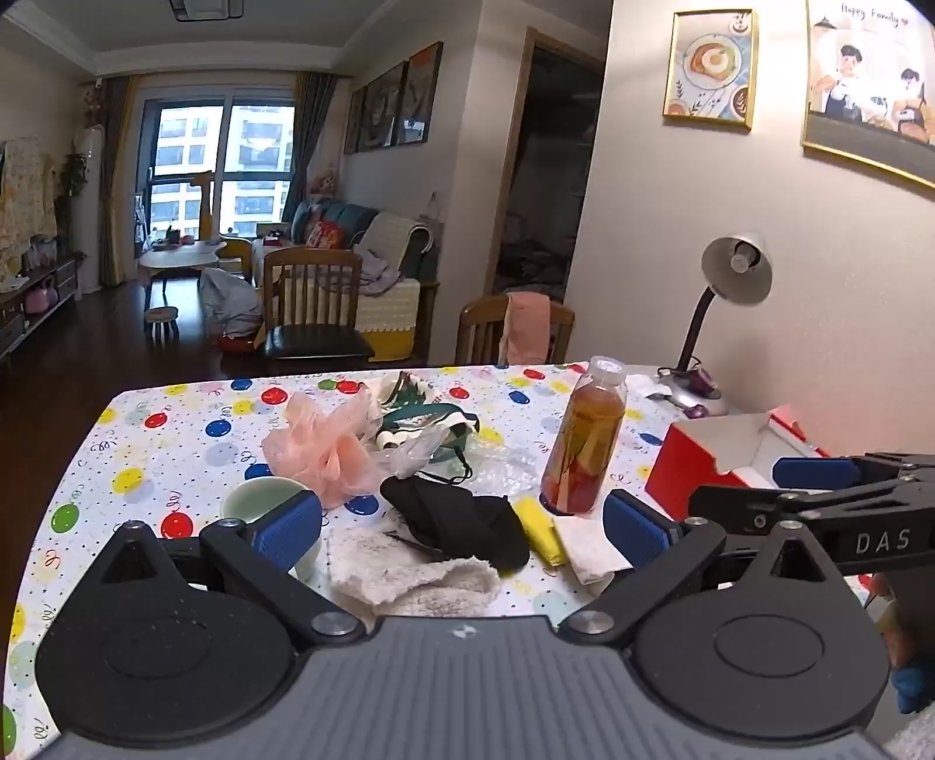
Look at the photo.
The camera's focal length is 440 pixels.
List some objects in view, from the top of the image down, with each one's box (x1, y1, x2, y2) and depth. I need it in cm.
1. framed picture: [397, 42, 442, 144], 223.4 cm
2. framed picture: [358, 62, 407, 151], 278.2 cm
3. framed picture: [344, 88, 366, 154], 354.1 cm
4. desk lamp: [659, 234, 772, 416], 63.4 cm
5. wooden chair: [216, 236, 252, 283], 355.0 cm
6. wooden chair: [263, 247, 373, 368], 180.1 cm
7. pink towel: [499, 292, 550, 365], 134.0 cm
8. wooden chair: [455, 295, 575, 365], 131.2 cm
9. glass bottle: [541, 356, 626, 514], 44.3 cm
10. pink plastic bag: [262, 387, 382, 509], 39.7 cm
11. red and white box: [646, 413, 825, 521], 59.3 cm
12. clear plastic bag: [424, 436, 541, 498], 52.4 cm
13. yellow packet: [512, 496, 568, 567], 41.7 cm
14. beige towel: [327, 528, 500, 626], 31.9 cm

